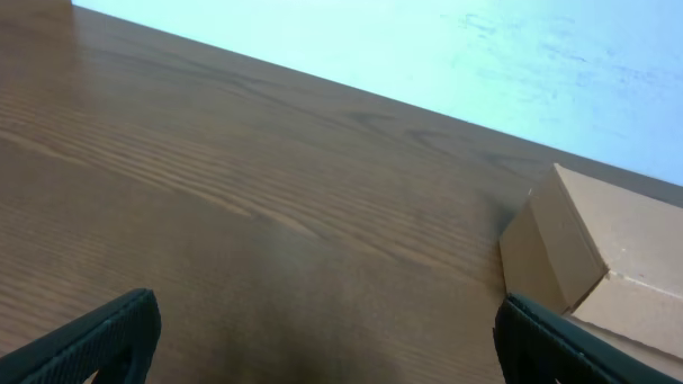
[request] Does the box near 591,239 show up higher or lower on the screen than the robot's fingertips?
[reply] higher
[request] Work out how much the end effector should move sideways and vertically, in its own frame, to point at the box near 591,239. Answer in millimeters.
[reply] right 174; down 65
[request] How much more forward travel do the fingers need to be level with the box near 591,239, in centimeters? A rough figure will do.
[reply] 13
